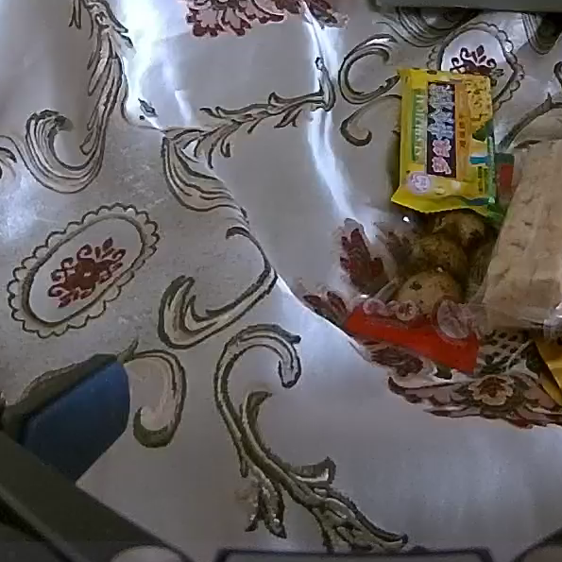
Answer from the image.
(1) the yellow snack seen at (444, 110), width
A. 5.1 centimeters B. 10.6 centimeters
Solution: A. 5.1 centimeters
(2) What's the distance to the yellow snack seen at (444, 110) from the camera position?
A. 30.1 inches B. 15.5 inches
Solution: B. 15.5 inches
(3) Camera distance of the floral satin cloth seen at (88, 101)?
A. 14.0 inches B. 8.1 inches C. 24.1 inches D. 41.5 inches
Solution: A. 14.0 inches
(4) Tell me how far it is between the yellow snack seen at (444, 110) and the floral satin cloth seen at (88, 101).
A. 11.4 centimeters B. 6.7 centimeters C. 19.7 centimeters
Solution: C. 19.7 centimeters
